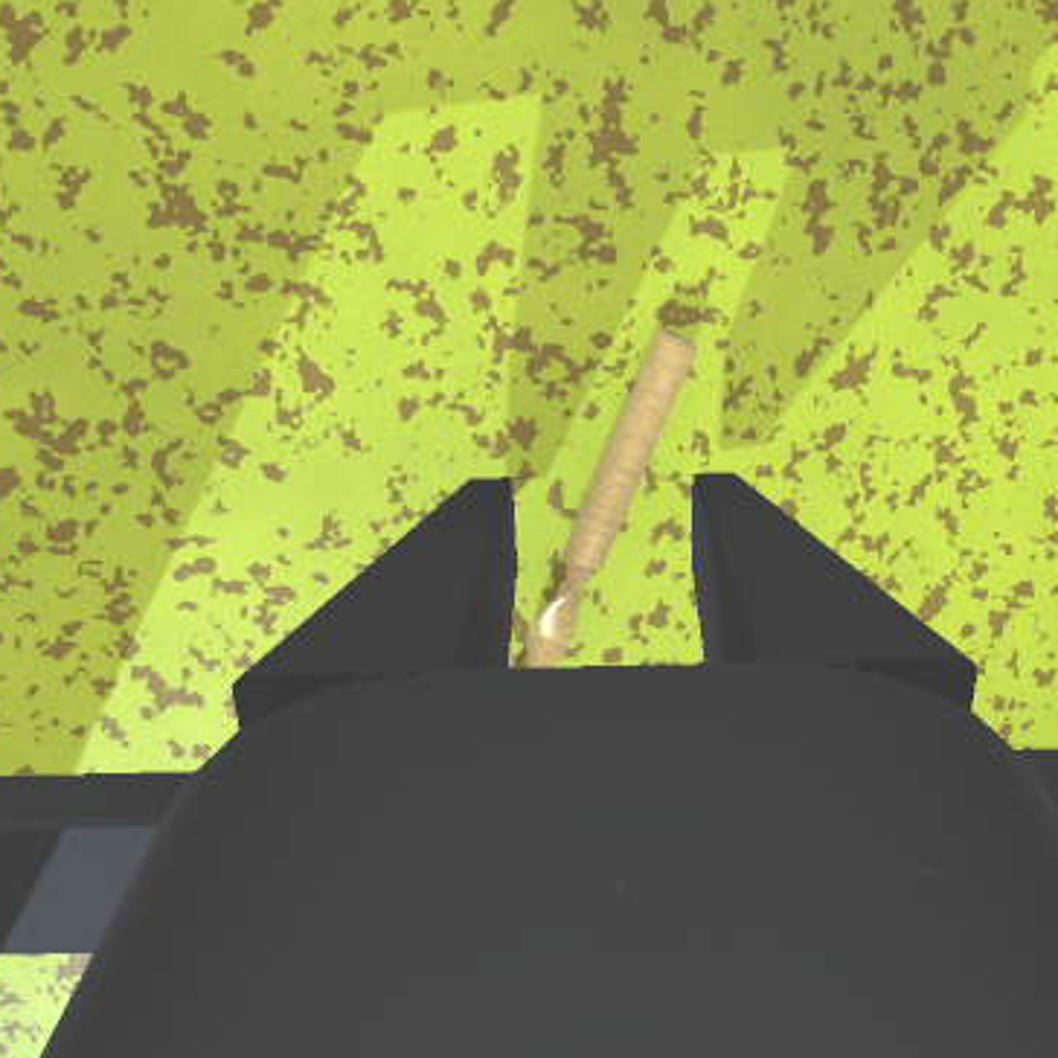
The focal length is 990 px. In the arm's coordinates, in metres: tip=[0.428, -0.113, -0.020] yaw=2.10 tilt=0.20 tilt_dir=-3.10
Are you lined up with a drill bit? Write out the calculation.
Drill bit: pixel (611, 489)
Going straight down, the gripper lands at: (600, 510)
Error right in the picture ≈ 0.002 m
Error up in the picture ≈ 0.003 m
Picture right, in the arm's axes = (cos(yaw), sin(yaw)) = (cos(2.10), sin(2.10)) = (-0.505, 0.863)
Picture up, in the arm's axes = (-sin(yaw), cos(yaw)) = (-0.863, -0.505)
Move = error right × picture right + error up × picture up = 0.002 × (-0.505, 0.863) + 0.003 × (-0.863, -0.505) = (-0.004, 0.000) m
New position = tip + move = (0.428, -0.113) + (-0.004, 0.000) = (0.424, -0.113) m
Distance to move = √((-0.004)² + 0.000²) = 0.004 m
Lined up (within 0.02 m)? 0.004 < 0.02, so yes
